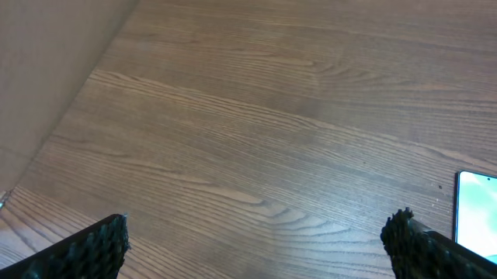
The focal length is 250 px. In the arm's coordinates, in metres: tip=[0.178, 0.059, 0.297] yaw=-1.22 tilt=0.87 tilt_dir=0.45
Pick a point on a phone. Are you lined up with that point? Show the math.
Phone: at (475, 204)
Where the gripper would land if lowered straight down: (272, 243)
Offset right in the image ≈ 0.288 m
Offset up in the image ≈ 0.053 m
Image right, in the arm's axes = (cos(yaw), sin(yaw)) = (cos(-1.22), sin(-1.22)) = (0.344, -0.939)
Image up, in the arm's axes = (-sin(yaw), cos(yaw)) = (0.939, 0.344)
Move = offset right × image right + offset up × image up = 0.288 × (0.344, -0.939) + 0.053 × (0.939, 0.344) = (0.149, -0.252) m
New position = tip + move = (0.178, 0.059) + (0.149, -0.252) = (0.327, -0.193) m
Distance to move = √(0.149² + (-0.252)²) = 0.293 m
Lined up (within 0.02 m)? 0.293 ≥ 0.02, so no
